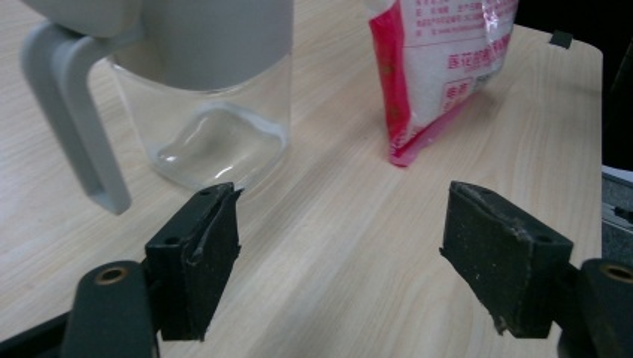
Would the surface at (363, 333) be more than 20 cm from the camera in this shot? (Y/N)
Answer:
N.
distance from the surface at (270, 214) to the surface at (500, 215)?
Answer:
12.0 cm.
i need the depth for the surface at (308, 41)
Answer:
33.2 cm.
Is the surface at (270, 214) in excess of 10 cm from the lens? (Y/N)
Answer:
Y.
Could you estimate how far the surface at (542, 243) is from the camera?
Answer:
6.4 cm.
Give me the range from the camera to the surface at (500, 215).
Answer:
7.6 cm.
